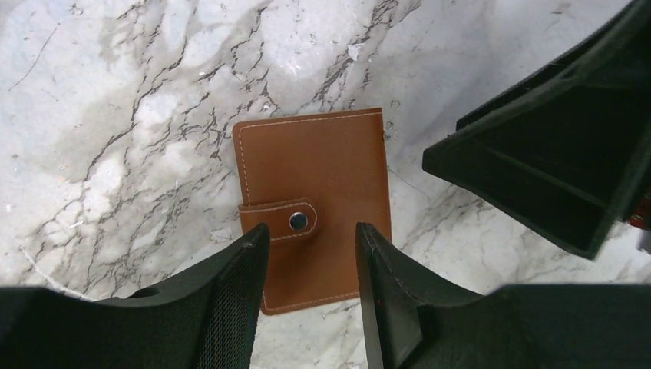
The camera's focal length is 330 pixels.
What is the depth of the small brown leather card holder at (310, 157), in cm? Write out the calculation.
Actual span: about 10.3 cm
Edges: (306, 116), (324, 304)
Span in pixels = sqrt((324 - 306)^2 + (304 - 116)^2) = 189 px
Depth = focal length * actual span / span in pixels = 330 * 10.3 / 189 = 18.0 cm
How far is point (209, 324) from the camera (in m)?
0.07
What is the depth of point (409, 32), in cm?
18.5
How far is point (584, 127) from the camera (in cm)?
10.8
